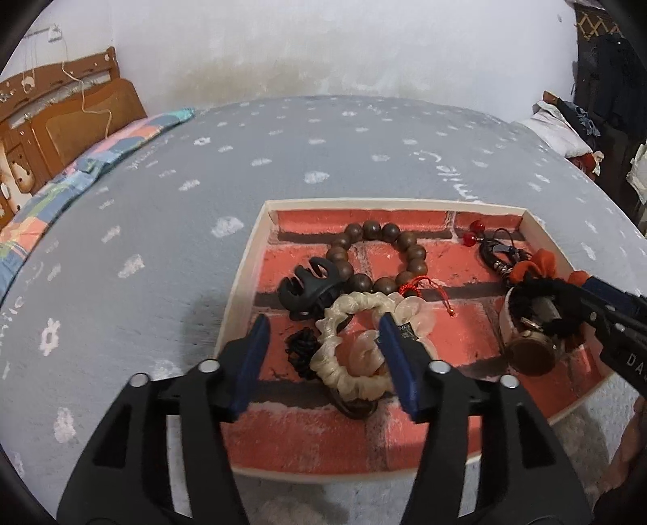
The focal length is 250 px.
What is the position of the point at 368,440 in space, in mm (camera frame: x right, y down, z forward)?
(28, 109, 119)

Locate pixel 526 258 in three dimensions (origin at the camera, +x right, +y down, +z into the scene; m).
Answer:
(0.222, 0.001, 0.207)

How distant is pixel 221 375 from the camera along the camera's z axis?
0.073 m

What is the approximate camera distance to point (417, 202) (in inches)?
10.01

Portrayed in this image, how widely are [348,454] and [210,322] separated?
14.4 cm

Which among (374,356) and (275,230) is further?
(275,230)

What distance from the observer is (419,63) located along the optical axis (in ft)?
3.105

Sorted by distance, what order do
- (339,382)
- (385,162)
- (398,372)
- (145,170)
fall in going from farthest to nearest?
(145,170) → (385,162) → (339,382) → (398,372)

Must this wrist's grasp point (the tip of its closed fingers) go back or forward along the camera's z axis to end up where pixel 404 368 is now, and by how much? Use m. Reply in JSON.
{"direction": "back", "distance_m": 0.052}

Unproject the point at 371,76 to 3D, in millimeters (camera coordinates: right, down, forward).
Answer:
(251, -935, 1020)

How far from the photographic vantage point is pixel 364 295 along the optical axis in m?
0.152

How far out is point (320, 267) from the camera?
18.0 cm

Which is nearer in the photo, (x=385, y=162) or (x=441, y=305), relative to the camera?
(x=441, y=305)

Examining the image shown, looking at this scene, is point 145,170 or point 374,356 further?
point 145,170

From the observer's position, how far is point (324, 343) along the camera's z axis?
14.0cm

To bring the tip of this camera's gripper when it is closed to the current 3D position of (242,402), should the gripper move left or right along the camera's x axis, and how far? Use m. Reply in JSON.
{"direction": "left", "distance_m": 0.026}

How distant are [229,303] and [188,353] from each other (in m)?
0.060

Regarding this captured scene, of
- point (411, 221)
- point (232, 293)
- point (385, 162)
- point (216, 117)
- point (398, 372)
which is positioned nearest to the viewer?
point (398, 372)

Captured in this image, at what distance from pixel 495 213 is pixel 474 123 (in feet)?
2.739

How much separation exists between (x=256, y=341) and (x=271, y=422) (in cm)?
7.8

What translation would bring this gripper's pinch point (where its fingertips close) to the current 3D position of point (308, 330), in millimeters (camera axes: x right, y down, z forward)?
(-9, 12, 26)

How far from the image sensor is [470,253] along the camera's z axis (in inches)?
9.25

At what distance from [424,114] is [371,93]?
0.470 meters

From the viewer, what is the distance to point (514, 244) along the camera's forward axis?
24.3 centimetres

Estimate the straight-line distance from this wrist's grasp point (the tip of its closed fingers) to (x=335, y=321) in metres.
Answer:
0.015

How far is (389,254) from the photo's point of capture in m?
0.237

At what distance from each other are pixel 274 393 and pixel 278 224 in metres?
0.177
